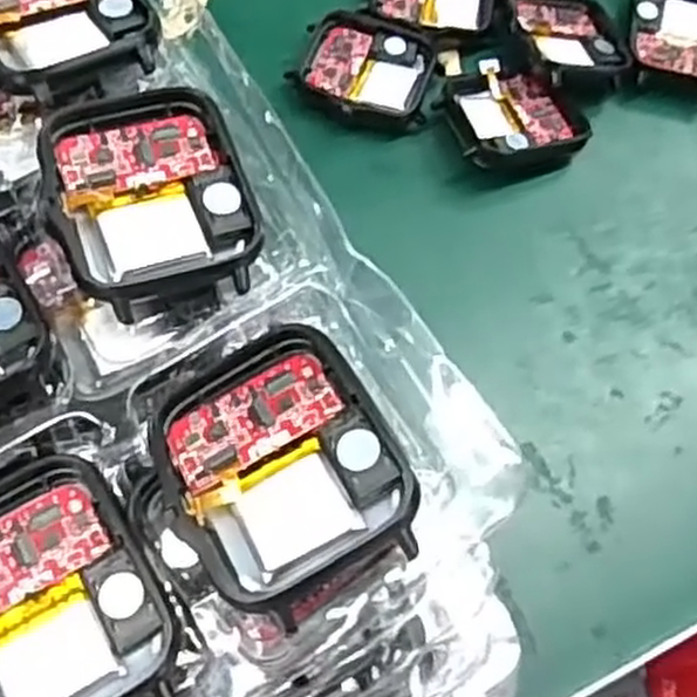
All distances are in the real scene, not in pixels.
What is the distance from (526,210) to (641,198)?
0.039 metres

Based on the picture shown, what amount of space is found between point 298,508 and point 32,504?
47mm

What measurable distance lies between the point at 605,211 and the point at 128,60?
17.3 centimetres

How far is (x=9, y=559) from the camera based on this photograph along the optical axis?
0.492 ft

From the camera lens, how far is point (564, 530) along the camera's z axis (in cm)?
25.7

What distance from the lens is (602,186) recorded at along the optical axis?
0.303m

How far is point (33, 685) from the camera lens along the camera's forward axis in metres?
0.142

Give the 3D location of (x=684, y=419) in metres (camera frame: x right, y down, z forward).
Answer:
(0.098, 0.021, 0.272)

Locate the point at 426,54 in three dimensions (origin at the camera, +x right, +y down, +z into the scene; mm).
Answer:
(26, -100, 307)

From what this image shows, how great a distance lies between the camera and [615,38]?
31.3cm

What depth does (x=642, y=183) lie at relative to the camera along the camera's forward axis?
30.5 cm

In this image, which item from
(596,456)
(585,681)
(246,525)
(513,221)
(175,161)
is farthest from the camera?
(513,221)

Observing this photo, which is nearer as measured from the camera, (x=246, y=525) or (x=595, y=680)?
(x=246, y=525)

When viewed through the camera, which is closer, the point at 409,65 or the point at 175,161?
the point at 175,161

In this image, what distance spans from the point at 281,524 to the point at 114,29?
4.37 inches

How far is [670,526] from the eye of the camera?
259mm

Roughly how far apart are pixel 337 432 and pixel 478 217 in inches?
6.20

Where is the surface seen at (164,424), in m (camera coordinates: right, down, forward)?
(-0.033, 0.014, 0.160)

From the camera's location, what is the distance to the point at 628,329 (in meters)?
0.283

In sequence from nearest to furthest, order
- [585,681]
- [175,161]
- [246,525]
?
[246,525]
[175,161]
[585,681]

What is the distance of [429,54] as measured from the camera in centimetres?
30.7

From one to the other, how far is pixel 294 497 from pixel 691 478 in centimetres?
15.6
